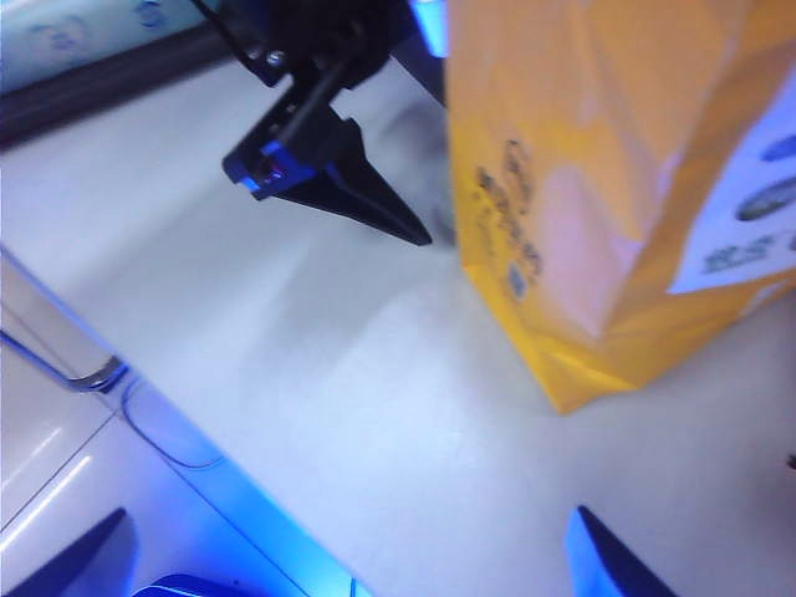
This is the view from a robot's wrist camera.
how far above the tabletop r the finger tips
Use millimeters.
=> About 158 millimeters
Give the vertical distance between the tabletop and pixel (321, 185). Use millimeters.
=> About 59 millimeters
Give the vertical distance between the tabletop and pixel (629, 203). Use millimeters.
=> About 151 millimeters
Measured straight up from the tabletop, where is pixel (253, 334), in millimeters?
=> About 0 millimeters
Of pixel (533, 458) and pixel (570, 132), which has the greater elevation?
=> Pixel (570, 132)
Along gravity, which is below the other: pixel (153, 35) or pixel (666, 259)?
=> Pixel (153, 35)
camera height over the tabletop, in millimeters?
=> About 257 millimeters
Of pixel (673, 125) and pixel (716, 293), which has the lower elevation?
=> Pixel (716, 293)
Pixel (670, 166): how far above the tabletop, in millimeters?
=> About 169 millimeters
